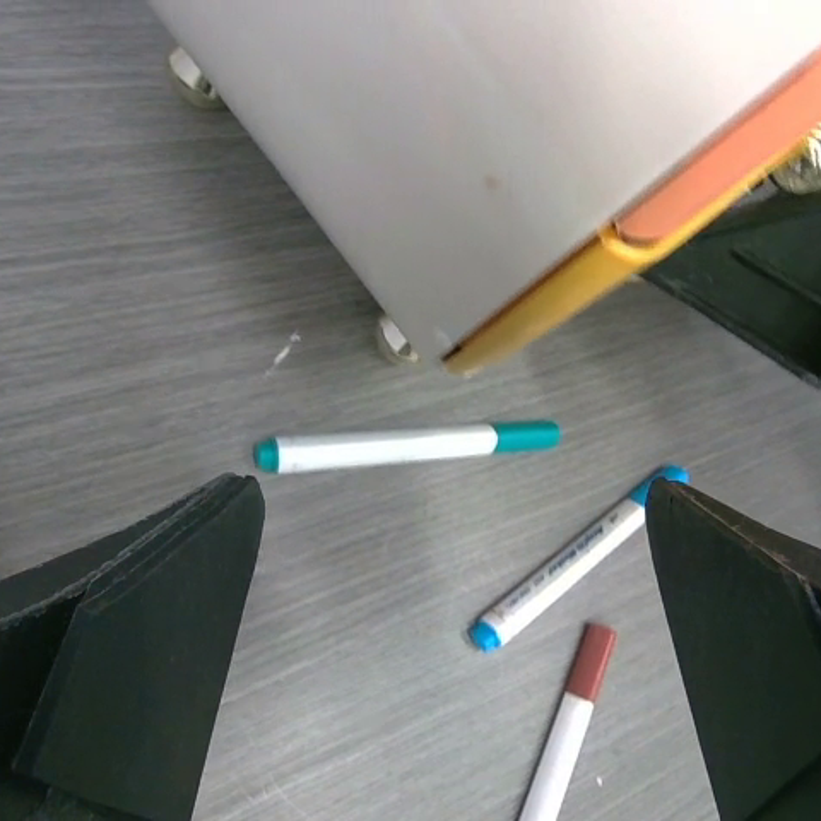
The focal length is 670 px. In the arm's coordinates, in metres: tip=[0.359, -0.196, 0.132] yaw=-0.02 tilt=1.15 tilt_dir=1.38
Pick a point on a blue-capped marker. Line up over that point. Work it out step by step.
Blue-capped marker: pixel (495, 628)
Going straight down, the gripper lands at: (345, 531)
Error right in the picture ≈ 0.057 m
Error up in the picture ≈ -0.037 m
Picture right, in the arm's axes = (cos(yaw), sin(yaw)) = (cos(-0.02), sin(-0.02)) = (1.000, -0.020)
Picture up, in the arm's axes = (-sin(yaw), cos(yaw)) = (0.020, 1.000)
Move = error right × picture right + error up × picture up = 0.057 × (1.000, -0.020) + (-0.037) × (0.020, 1.000) = (0.056, -0.038) m
Goal = tip + move = (0.359, -0.196) + (0.056, -0.038) = (0.415, -0.234) m
Distance to move = √(0.056² + (-0.038)²) = 0.068 m
Lined up already (within 0.02 m)? 0.068 ≥ 0.02, so no
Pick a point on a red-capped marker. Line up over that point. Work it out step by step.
Red-capped marker: pixel (556, 765)
Going straight down, the gripper lands at: (345, 531)
Error right in the picture ≈ 0.086 m
Error up in the picture ≈ -0.089 m
Picture right, in the arm's axes = (cos(yaw), sin(yaw)) = (cos(-0.02), sin(-0.02)) = (1.000, -0.020)
Picture up, in the arm's axes = (-sin(yaw), cos(yaw)) = (0.020, 1.000)
Move = error right × picture right + error up × picture up = 0.086 × (1.000, -0.020) + (-0.089) × (0.020, 1.000) = (0.084, -0.091) m
Goal = tip + move = (0.359, -0.196) + (0.084, -0.091) = (0.443, -0.287) m
Distance to move = √(0.084² + (-0.091)²) = 0.124 m
Lined up already (within 0.02 m)? 0.124 ≥ 0.02, so no
